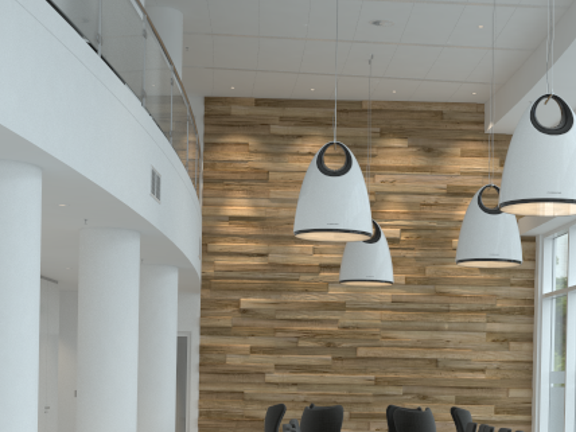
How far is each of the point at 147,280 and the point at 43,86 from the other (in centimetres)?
811

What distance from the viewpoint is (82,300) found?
13.2 m

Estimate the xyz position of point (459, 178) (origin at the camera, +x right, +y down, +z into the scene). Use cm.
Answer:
(315, -69, 2214)

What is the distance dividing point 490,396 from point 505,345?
981mm

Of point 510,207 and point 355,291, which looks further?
point 355,291

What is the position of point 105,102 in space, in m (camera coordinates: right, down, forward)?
(-1.57, -0.95, 10.77)

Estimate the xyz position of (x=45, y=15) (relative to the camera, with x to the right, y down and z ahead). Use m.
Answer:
(-1.75, -1.42, 9.12)

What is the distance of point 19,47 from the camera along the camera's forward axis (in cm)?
857

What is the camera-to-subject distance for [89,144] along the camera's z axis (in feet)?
33.5

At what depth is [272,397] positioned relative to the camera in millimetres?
21731

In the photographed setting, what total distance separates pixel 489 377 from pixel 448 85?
5.27 m

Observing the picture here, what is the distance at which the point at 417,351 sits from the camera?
2170 cm

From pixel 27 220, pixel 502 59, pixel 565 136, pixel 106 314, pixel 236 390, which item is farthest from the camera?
pixel 236 390

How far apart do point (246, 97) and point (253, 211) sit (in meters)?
2.09

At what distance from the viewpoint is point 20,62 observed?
8.59 metres

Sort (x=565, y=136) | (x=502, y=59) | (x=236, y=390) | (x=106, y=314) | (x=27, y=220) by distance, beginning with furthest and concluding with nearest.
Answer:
(x=236, y=390) > (x=502, y=59) > (x=106, y=314) > (x=565, y=136) > (x=27, y=220)

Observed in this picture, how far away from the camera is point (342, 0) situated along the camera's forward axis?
16.9m

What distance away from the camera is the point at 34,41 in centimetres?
888

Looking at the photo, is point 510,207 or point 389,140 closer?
point 510,207

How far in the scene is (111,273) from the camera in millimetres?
13144

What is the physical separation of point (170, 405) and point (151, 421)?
1.19 feet

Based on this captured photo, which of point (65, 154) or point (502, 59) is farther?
point (502, 59)

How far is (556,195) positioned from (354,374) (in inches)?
462
